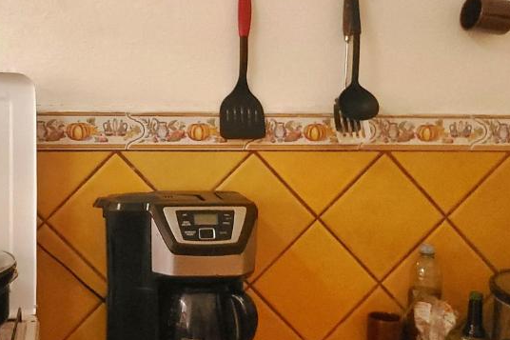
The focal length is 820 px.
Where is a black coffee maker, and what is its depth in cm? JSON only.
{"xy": [179, 292], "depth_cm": 154.4}
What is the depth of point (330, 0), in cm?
174.6
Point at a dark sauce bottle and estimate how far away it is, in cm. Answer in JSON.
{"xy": [474, 335], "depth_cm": 170.3}
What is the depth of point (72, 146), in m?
1.698
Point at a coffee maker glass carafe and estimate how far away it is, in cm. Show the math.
Pixel: (205, 323)
Opposite edges: (162, 326), (255, 321)
Size in pixels = √((255 - 162)² + (326 - 321)²) = 93 px
Actual size ≈ 17.6 cm
Distance from the camera = focal length × actual size / size in pixels = 820 × 17.6 / 93 = 155.2 cm
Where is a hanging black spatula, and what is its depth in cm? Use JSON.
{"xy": [241, 96], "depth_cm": 172.9}
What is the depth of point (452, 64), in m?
1.802
